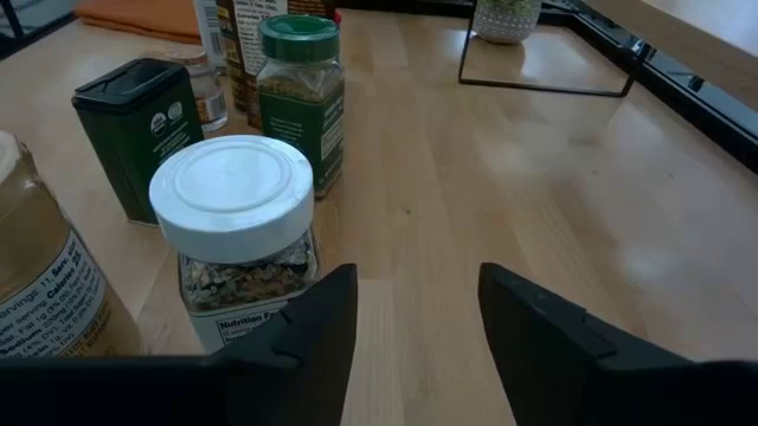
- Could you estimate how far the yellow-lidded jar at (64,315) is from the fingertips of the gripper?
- 11.0 centimetres.
